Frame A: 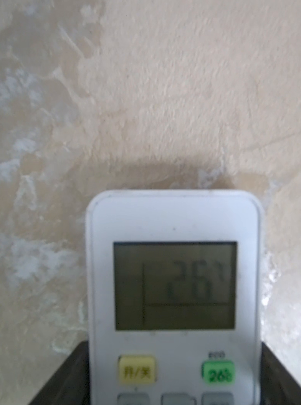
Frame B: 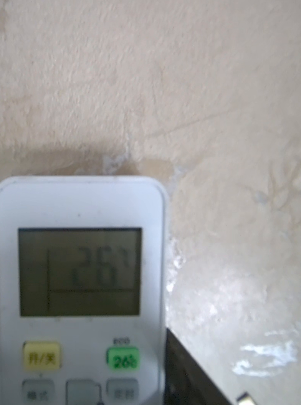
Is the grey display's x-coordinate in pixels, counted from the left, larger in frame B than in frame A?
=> no
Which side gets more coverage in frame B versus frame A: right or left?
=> right
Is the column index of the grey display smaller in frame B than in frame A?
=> yes
